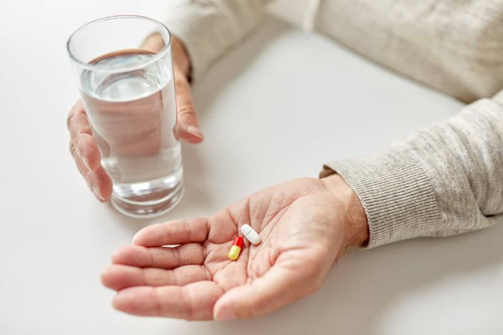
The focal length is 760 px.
The segment joining the clear glass of water near 131,111 and the glass rim near 123,69 has a length of four centimetres.
Behind the glass rim near 123,69, at a greater camera distance, sits the point at 389,45, by twenty-two centimetres.
The real-world distance between the point at 476,75 and the point at 389,45 is approximately nine centimetres.
From where the picture was taken, the clear glass of water near 131,111 is about fifty-three centimetres away.
The point at 150,154 has a depth from the camera of fifty-seven centimetres.
